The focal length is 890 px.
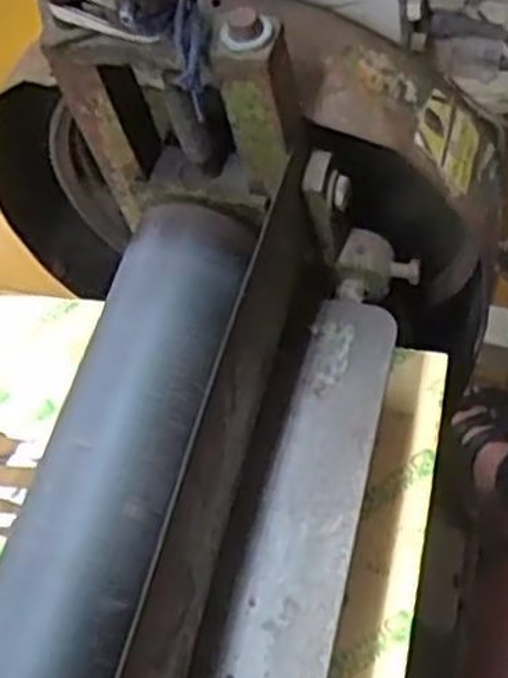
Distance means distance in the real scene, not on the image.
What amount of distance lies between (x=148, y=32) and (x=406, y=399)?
27.9 centimetres

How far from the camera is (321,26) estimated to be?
0.480 metres

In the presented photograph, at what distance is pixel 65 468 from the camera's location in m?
0.409

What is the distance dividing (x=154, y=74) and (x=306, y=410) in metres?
0.193

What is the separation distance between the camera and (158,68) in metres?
0.416

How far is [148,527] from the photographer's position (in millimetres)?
407

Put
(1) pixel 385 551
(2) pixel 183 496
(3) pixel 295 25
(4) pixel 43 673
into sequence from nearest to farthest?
(4) pixel 43 673
(2) pixel 183 496
(3) pixel 295 25
(1) pixel 385 551

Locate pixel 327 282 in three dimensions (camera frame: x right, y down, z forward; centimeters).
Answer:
(4.4, -3.3, 52.7)

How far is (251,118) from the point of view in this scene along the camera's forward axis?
43.2cm

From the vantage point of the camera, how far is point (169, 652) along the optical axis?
1.279 feet

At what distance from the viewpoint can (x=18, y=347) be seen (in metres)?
0.659

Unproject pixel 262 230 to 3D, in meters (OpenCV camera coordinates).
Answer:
(0.005, -0.058, 0.478)

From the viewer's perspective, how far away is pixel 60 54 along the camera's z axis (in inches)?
16.91

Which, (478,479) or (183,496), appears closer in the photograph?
(183,496)

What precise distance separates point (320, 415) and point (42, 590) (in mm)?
169

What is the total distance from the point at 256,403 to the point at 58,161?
26.1 cm

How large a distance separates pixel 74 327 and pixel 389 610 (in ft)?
0.971

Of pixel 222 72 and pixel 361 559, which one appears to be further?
pixel 361 559

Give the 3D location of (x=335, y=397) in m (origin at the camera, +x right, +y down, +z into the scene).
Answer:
(0.045, 0.032, 0.490)

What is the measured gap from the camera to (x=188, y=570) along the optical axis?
40.9 centimetres

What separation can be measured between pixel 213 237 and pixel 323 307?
0.086 metres

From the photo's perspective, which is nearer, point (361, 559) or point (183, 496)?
point (183, 496)

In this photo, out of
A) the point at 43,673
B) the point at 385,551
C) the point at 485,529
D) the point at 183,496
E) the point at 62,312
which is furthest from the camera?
the point at 485,529
